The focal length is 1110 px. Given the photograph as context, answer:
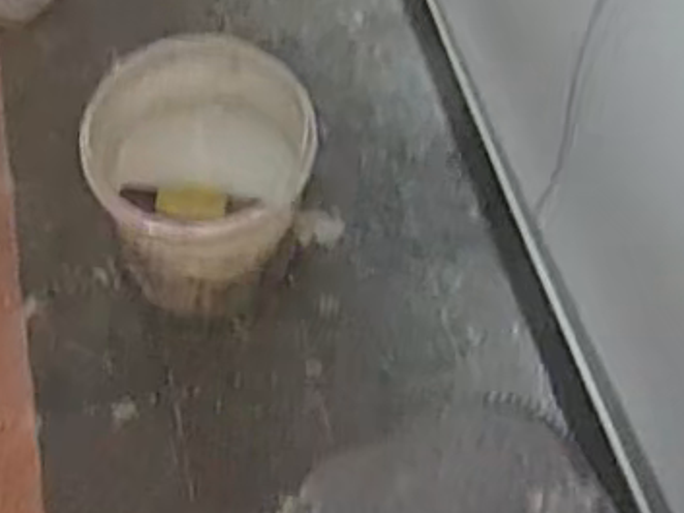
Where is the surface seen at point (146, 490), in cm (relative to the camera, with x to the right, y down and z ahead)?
(-27.0, 32.3, 151.3)

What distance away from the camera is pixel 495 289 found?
165.3cm

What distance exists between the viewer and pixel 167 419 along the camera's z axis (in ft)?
5.139

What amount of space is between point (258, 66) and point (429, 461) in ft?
2.445

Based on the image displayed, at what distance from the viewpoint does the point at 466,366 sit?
64.16 inches

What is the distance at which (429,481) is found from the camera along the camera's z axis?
3.008 ft

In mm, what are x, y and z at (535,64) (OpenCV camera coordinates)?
(216, -218, 1306)

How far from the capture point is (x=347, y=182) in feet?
5.639

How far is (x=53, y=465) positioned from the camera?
1523mm

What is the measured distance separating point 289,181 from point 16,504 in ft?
1.940

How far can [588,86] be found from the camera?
44.03 inches

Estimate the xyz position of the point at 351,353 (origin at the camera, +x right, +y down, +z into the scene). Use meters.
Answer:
(0.011, 0.141, 1.637)

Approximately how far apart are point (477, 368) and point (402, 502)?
2.403 ft

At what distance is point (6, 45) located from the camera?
1.993 metres

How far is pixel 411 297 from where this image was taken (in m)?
1.673
